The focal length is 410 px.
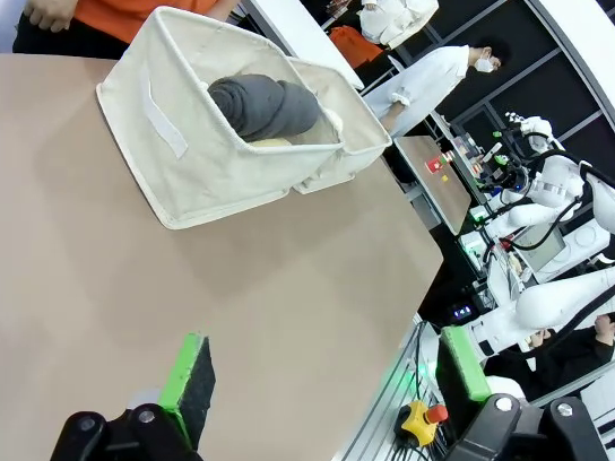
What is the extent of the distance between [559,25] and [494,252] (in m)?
2.693

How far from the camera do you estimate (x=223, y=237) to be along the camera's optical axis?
0.500m

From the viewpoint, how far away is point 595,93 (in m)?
3.094

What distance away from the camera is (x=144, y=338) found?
0.343 m

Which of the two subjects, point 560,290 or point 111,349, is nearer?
point 111,349

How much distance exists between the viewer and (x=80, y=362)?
0.283 meters

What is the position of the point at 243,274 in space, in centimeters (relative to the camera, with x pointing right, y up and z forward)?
(-7.8, -5.3, 49.3)

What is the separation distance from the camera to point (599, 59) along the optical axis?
117.47 inches

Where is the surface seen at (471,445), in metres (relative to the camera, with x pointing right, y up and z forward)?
(0.037, -0.049, 0.080)

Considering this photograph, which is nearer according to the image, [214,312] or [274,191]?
[214,312]

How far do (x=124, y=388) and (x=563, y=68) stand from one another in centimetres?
434.6

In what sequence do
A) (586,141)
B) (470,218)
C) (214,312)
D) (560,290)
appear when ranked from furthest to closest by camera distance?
(586,141) > (470,218) > (560,290) > (214,312)

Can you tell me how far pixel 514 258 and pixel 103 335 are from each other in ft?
9.690

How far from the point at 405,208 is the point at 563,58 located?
3497 millimetres

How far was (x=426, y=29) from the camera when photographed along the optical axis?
387.7 centimetres

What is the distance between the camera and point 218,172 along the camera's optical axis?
39.6 cm

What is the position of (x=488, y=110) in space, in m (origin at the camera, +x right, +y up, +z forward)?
(1.832, 1.221, 3.752)

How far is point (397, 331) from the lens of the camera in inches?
27.80

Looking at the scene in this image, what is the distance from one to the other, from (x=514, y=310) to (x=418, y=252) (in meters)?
0.293

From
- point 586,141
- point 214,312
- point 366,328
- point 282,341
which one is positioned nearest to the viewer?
point 214,312

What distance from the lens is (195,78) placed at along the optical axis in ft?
1.223

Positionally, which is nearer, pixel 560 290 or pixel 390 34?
pixel 560 290

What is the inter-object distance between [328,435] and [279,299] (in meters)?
0.181
